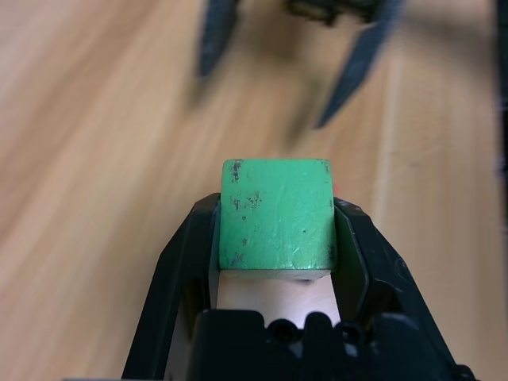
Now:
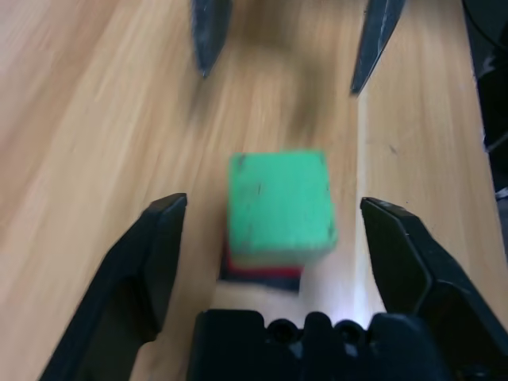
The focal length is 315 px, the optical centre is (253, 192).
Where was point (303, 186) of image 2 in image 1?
moved
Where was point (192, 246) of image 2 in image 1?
hidden
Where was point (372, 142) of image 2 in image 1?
[395, 154]
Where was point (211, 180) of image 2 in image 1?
hidden
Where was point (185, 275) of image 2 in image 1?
hidden
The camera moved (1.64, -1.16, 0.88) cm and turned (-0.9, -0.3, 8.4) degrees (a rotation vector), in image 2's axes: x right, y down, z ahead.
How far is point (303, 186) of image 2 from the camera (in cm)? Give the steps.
Match in image 1: it moved, so can't triangulate
Estimated depth ~ 12.2 cm
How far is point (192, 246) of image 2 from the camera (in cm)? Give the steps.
Match in image 1: hidden, so can't triangulate
Estimated depth ~ 19.3 cm
